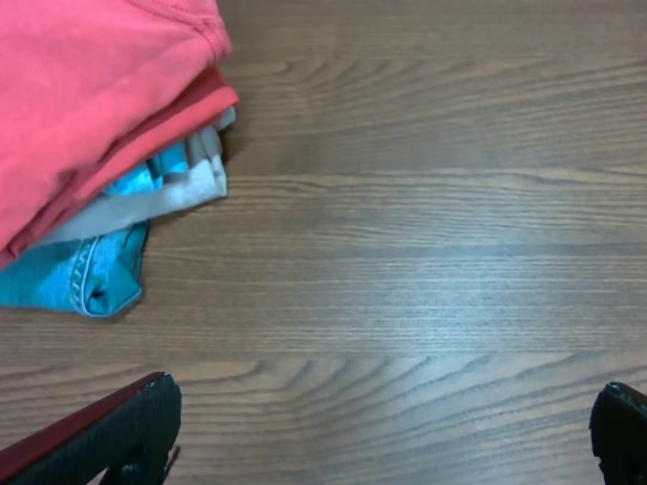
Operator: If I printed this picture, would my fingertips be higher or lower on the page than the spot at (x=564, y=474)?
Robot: Higher.
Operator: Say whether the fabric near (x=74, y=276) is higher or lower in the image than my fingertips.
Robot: Higher.
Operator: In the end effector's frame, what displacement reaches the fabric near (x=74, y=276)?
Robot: Left 23.4 centimeters, then down 9.2 centimeters, then forward 20.7 centimeters.
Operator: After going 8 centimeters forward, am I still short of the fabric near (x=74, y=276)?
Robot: Yes.
